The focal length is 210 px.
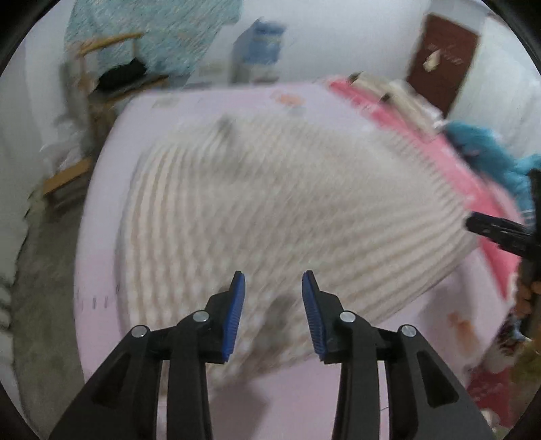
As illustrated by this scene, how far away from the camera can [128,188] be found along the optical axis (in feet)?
0.658

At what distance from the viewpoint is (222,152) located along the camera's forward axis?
19.2 centimetres

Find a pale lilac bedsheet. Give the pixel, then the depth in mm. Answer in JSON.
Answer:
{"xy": [304, 396], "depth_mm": 120}

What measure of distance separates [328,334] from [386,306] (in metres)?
0.108

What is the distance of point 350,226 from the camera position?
0.175 metres

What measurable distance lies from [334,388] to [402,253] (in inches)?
5.33

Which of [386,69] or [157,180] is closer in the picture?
[157,180]

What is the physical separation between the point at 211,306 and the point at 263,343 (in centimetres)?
6.2

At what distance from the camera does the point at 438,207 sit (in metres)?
0.226

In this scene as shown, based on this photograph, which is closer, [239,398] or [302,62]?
[239,398]

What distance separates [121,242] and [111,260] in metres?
0.021

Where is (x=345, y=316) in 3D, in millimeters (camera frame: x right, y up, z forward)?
(31, -37, 77)

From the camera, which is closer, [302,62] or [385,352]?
[385,352]

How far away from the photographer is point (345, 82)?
0.545 metres

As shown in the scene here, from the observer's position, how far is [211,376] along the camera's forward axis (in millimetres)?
109

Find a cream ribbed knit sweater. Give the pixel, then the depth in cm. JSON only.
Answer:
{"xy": [277, 210], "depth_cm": 17.1}

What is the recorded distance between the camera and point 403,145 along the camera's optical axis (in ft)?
0.980

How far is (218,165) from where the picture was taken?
18.6 cm

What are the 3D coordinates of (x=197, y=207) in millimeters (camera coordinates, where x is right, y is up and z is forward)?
(-61, 17, 166)
